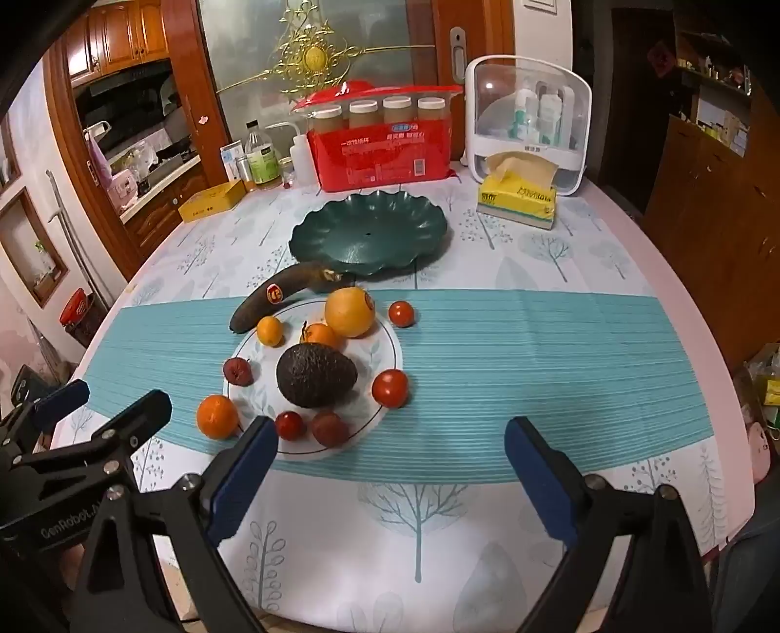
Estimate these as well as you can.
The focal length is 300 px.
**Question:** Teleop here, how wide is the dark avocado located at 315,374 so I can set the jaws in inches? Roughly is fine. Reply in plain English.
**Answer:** Approximately 3 inches.

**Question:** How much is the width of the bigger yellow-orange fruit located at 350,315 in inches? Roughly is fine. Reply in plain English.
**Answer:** I'd put it at 2 inches.

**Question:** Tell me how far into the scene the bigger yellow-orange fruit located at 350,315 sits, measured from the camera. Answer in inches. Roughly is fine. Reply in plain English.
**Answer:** It's about 12 inches away.

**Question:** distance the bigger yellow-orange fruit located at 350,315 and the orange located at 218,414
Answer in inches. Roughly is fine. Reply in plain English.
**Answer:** They're about 7 inches apart.

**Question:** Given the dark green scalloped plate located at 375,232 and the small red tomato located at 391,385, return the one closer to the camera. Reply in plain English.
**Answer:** The small red tomato is the nearer one.

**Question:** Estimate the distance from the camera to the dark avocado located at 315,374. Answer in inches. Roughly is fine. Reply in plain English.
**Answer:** Somewhere near 9 inches.

